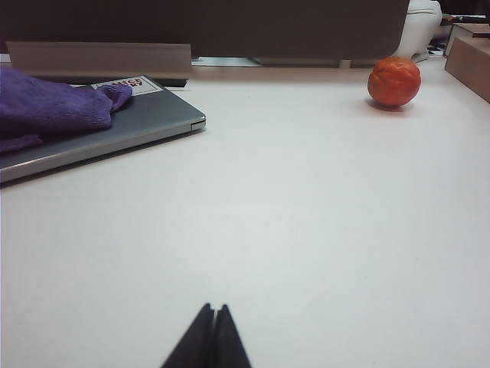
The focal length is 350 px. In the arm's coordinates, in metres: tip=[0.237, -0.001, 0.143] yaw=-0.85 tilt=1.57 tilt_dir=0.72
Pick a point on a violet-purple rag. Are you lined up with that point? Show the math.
Violet-purple rag: at (38, 107)
Going straight down, the gripper lands: below the picture
Offset right in the picture ≈ -0.241 m
Offset up in the picture ≈ 0.325 m
Picture right, in the arm's axes = (cos(yaw), sin(yaw)) = (cos(-0.85), sin(-0.85)) = (0.660, -0.751)
Picture up, in the arm's axes = (-sin(yaw), cos(yaw)) = (0.751, 0.660)
Move = offset right × picture right + offset up × picture up = -0.241 × (0.660, -0.751) + 0.325 × (0.751, 0.660) = (0.085, 0.395) m
Target = tip + move = (0.237, -0.001) + (0.085, 0.395) = (0.322, 0.394) m
Distance to move = √(0.085² + 0.395²) = 0.404 m
Lined up (within 0.02 m)? 0.404 ≥ 0.02, so no
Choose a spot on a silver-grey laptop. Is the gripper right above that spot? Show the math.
Silver-grey laptop: at (155, 114)
Going straight down, the gripper lands: below the picture
Offset right in the picture ≈ -0.125 m
Offset up in the picture ≈ 0.392 m
Picture right, in the arm's axes = (cos(yaw), sin(yaw)) = (cos(-0.85), sin(-0.85)) = (0.660, -0.751)
Picture up, in the arm's axes = (-sin(yaw), cos(yaw)) = (0.751, 0.660)
Move = offset right × picture right + offset up × picture up = -0.125 × (0.660, -0.751) + 0.392 × (0.751, 0.660) = (0.212, 0.353) m
Target = tip + move = (0.237, -0.001) + (0.212, 0.353) = (0.449, 0.352) m
Distance to move = √(0.212² + 0.353²) = 0.412 m
Lined up (within 0.02 m)? 0.412 ≥ 0.02, so no
